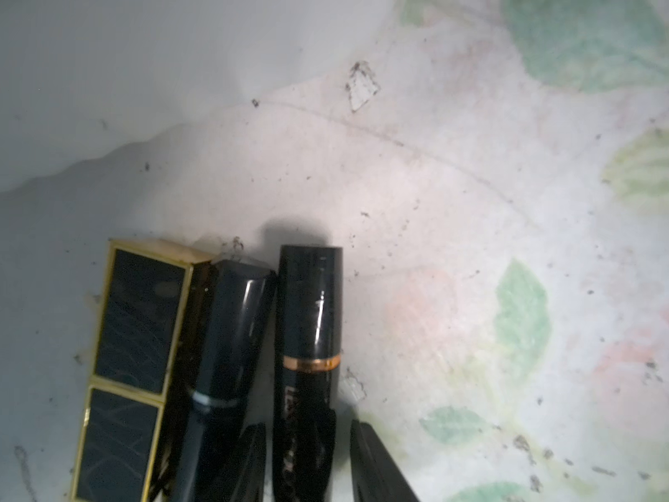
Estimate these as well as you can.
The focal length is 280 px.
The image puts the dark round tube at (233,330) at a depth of 73 millimetres.
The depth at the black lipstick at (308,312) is 75 millimetres.
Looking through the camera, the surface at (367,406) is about 94 millimetres away.
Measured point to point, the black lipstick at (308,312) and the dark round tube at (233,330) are 21 millimetres apart.
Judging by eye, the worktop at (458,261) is 93 millimetres from the camera.
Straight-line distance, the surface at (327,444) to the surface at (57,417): 98 millimetres.
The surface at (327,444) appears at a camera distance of 79 millimetres.
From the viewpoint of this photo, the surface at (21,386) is 87 millimetres away.
